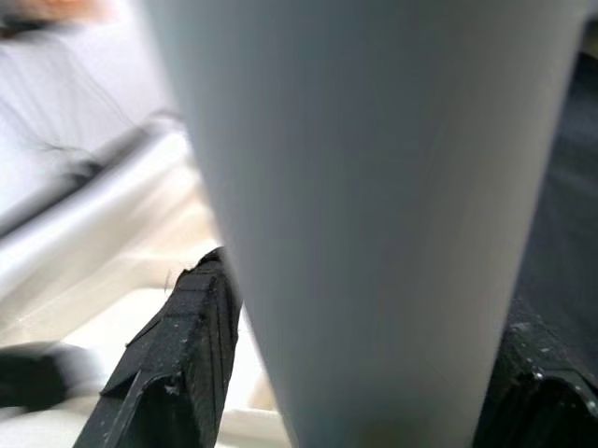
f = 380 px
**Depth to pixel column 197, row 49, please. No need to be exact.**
5 cm

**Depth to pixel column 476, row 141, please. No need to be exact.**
5 cm

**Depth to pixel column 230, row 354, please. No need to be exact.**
8 cm

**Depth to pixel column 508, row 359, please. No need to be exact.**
6 cm

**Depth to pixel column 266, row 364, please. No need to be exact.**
7 cm

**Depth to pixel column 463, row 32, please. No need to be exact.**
4 cm

